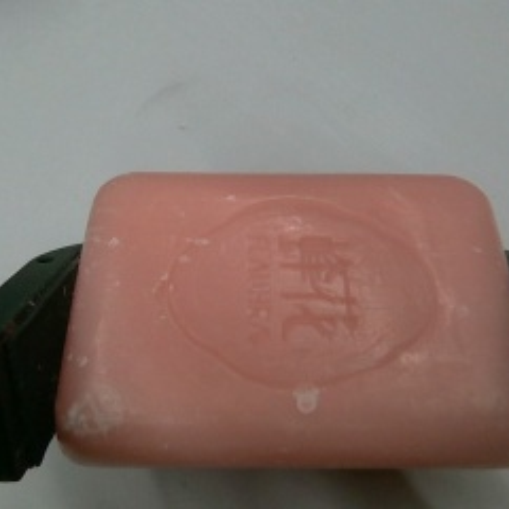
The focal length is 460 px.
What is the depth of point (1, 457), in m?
0.067
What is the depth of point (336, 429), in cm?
6.6
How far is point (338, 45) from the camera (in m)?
0.175
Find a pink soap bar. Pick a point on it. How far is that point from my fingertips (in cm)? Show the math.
Where the fingertips would meet: at (279, 281), depth ≈ 11.2 cm
Pink soap bar: at (297, 331), depth ≈ 7.1 cm
Ahead = object depth − fingertip depth = 7.1 − 11.2 = -4.1 cm
Right of the fingertips ≈ 0.0 cm
Down from the fingertips ≈ 0.5 cm
Distance = √(ahead² + right² + down²) = √((-4.1)² + 0.0² + 0.5²) = 4.1 cm
